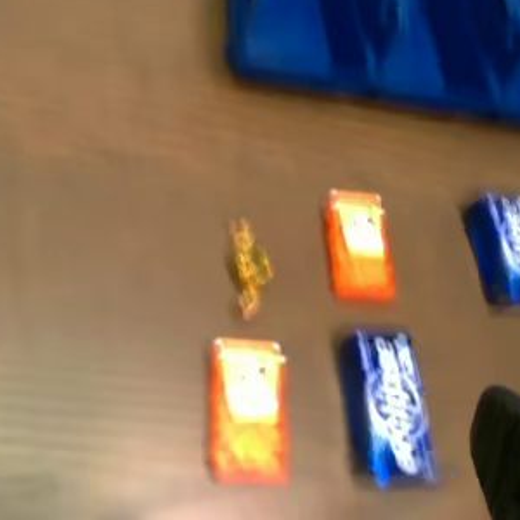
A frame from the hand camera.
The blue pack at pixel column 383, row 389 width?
4.3cm.

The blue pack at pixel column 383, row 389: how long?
7.7cm.

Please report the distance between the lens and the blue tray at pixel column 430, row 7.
47.8cm.

